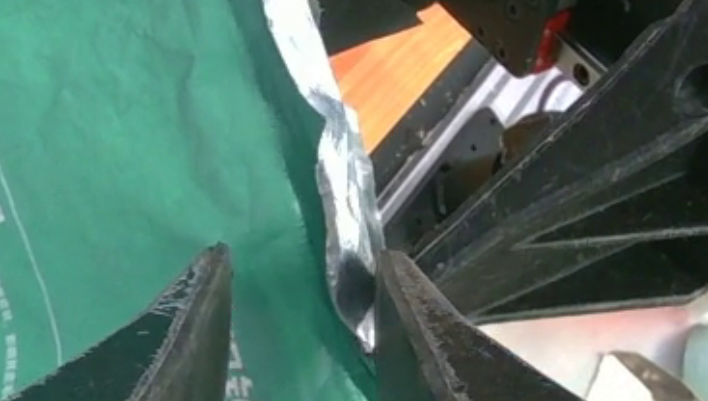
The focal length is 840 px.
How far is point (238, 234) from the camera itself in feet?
0.492

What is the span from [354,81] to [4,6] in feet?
1.626

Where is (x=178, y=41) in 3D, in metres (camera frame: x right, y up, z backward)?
(-0.031, 0.028, -0.145)

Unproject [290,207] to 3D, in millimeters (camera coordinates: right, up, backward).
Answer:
(-11, -1, -145)

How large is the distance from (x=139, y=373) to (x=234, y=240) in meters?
0.064

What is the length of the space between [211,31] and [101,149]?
35 millimetres

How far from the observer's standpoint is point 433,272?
0.160 meters

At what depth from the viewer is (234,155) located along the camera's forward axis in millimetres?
146

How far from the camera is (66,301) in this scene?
173 millimetres

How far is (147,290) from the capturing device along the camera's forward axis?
16.3 centimetres

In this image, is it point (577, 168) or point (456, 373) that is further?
point (577, 168)

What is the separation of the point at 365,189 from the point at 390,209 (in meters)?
0.502

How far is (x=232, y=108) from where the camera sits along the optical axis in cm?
14.4

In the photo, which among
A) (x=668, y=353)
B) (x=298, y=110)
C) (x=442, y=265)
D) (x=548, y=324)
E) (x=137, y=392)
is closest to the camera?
(x=137, y=392)

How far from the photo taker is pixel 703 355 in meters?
0.865

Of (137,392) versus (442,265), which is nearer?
(137,392)

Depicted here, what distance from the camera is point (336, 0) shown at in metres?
0.213

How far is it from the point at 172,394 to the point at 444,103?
64.7cm

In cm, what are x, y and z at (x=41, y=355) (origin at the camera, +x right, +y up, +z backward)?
(-6.7, -3.3, -17.6)

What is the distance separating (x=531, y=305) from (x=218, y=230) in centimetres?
7.1

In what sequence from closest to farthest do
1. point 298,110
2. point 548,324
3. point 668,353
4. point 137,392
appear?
point 137,392 < point 298,110 < point 548,324 < point 668,353

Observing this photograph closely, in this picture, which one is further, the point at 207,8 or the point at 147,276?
the point at 147,276

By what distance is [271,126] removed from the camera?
0.143 metres
